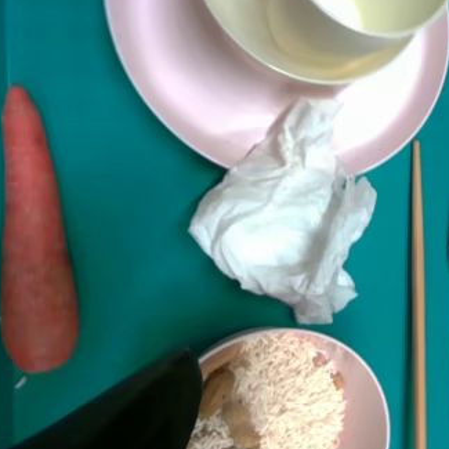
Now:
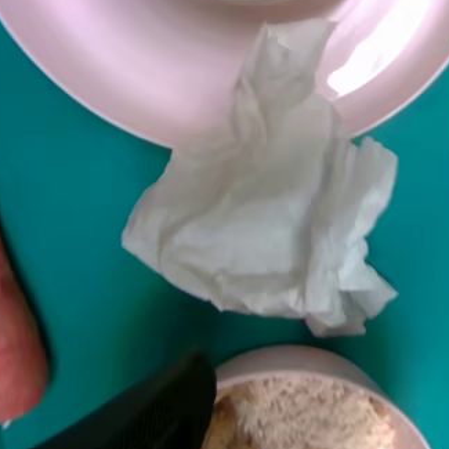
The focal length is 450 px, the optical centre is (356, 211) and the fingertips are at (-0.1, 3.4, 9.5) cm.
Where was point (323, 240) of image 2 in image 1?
[334, 239]
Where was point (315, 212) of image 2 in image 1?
[329, 220]
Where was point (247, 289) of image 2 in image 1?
[265, 274]
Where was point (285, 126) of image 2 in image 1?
[311, 162]
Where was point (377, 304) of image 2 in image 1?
[343, 301]
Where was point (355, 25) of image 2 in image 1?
[351, 107]
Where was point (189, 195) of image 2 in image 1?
[246, 199]
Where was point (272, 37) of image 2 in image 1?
[313, 105]
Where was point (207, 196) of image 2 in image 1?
[258, 201]
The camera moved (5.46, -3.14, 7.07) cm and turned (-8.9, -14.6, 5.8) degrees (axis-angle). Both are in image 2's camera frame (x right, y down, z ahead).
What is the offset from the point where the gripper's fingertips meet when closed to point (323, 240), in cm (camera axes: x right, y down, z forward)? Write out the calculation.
In image 1: (334, 239)
Lens distortion: small
Corrected for the turn = (334, 239) rotated by (8.9, 14.6, -5.8) degrees = (450, 165)
Parallax in x = 450 - 323 = 127 px
Pixels from centre = 450 - 356 = 94 px
Depth = (focal length · move right - pixels from centre · move ahead) / parallax = (450 · 5.46 - 94 · 7.07) / 127 = (2457 - 664.58) / 127 = 1792.42 / 127 = 14.1 cm
Right of the camera = (x - centre x) · depth / focal length = (323 - 356) · 14.1 / 450 = -1.0 cm
Down from the camera = (y - centre y) · depth / focal length = (240 - 211) · 14.1 / 450 = 0.9 cm
Offset = (right, down, depth) - fingertips = (-1.0, 0.9, 14.1) - (-0.1, 3.4, 9.5) = (-0.9, -2.5, 4.6) cm
Between the fingers? no
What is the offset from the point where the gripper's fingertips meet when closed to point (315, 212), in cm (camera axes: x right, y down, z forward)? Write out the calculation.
In image 1: (329, 220)
Lens distortion: small
Corrected for the turn = (329, 220) rotated by (8.9, 14.6, -5.8) degrees = (443, 146)
Parallax in x = 443 - 315 = 128 px
Pixels from centre = 443 - 356 = 87 px
Depth = (focal length · move right - pixels from centre · move ahead) / parallax = (450 · 5.46 - 87 · 7.07) / 128 = (2457 - 615.09) / 128 = 1841.91 / 128 = 14.4 cm
Right of the camera = (x - centre x) · depth / focal length = (315 - 356) · 14.4 / 450 = -1.3 cm
Down from the camera = (y - centre y) · depth / focal length = (212 - 211) · 14.4 / 450 = 0.0 cm
Offset = (right, down, depth) - fingertips = (-1.3, 0.0, 14.4) - (-0.1, 3.4, 9.5) = (-1.2, -3.4, 4.9) cm
Between the fingers? no
